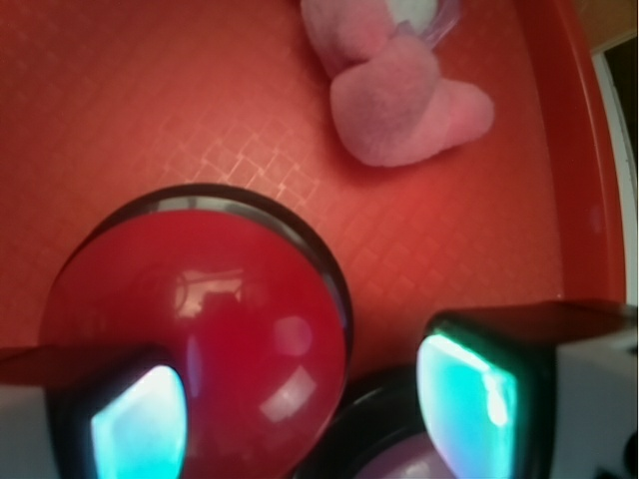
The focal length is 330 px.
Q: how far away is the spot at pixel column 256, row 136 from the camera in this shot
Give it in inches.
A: 4.2 in.
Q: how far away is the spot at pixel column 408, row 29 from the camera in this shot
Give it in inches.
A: 2.9 in.
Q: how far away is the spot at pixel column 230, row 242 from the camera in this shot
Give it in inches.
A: 2.9 in.
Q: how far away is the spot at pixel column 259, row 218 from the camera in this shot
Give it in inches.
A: 3.1 in.
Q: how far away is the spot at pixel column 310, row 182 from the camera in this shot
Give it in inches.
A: 4.3 in.
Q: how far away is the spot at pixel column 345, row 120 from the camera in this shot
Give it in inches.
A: 3.5 in.
